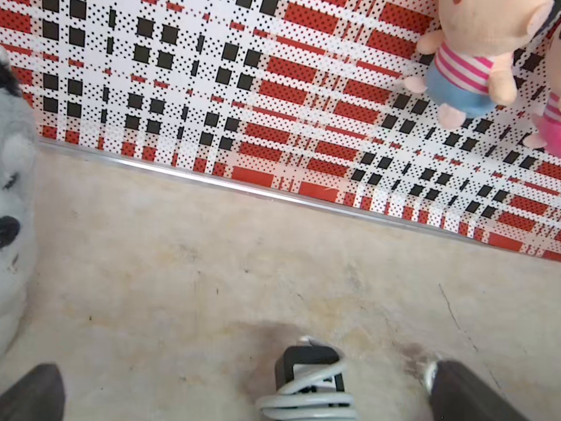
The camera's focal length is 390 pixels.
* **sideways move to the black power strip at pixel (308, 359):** 5.3 cm to the right.
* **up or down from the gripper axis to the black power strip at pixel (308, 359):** Down.
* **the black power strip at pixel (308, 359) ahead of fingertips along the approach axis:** 15.6 cm.
